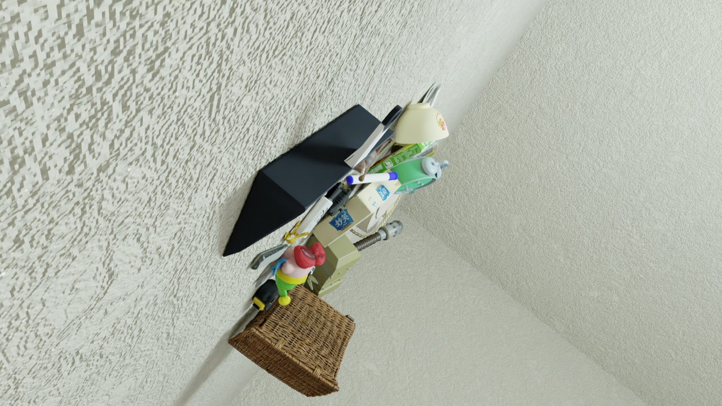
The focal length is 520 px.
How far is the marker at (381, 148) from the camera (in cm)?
119.0
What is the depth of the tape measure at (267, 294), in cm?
112.0
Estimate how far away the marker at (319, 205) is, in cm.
99.5
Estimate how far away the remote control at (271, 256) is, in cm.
92.5
